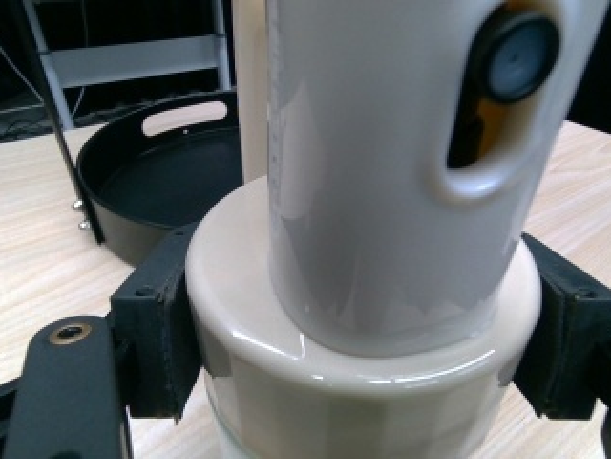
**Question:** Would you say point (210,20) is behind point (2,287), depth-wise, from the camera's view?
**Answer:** Yes.

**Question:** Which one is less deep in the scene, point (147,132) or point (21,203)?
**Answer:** Going with point (21,203).

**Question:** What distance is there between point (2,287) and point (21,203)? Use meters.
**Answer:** Just about 0.103m.

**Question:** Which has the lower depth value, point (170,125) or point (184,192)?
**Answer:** Point (184,192) is nearer.

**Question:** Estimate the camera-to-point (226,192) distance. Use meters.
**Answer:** Maybe 0.335m.

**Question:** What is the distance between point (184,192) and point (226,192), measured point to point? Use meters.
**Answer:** The distance is about 0.034m.

